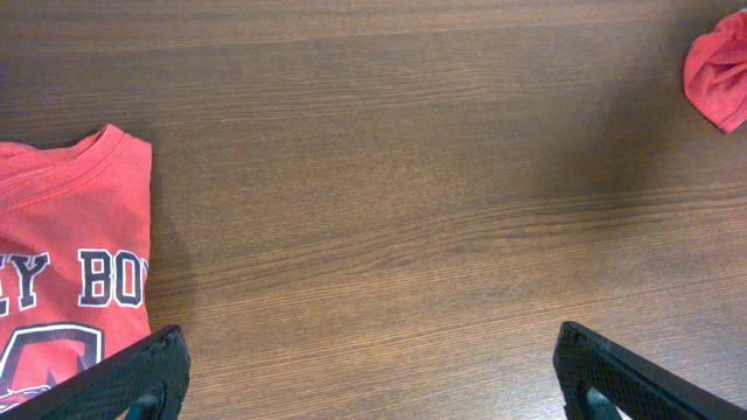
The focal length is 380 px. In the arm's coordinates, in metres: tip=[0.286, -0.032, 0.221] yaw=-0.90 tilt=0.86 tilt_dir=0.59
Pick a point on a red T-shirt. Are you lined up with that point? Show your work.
Red T-shirt: at (74, 188)
Spot straight below the gripper: (343, 363)
Gap right in the image ≈ -0.220 m
Gap up in the image ≈ 0.123 m
Image right, in the arm's axes = (cos(yaw), sin(yaw)) = (cos(-0.90), sin(-0.90)) = (0.622, -0.783)
Image up, in the arm's axes = (-sin(yaw), cos(yaw)) = (0.783, 0.622)
Move = gap right × image right + gap up × image up = -0.220 × (0.622, -0.783) + 0.123 × (0.783, 0.622) = (-0.041, 0.249) m
Goal = tip + move = (0.286, -0.032) + (-0.041, 0.249) = (0.245, 0.217) m
Length of the move = √((-0.041)² + 0.249²) = 0.252 m
Lined up (within 0.02 m)? 0.252 ≥ 0.02, so no
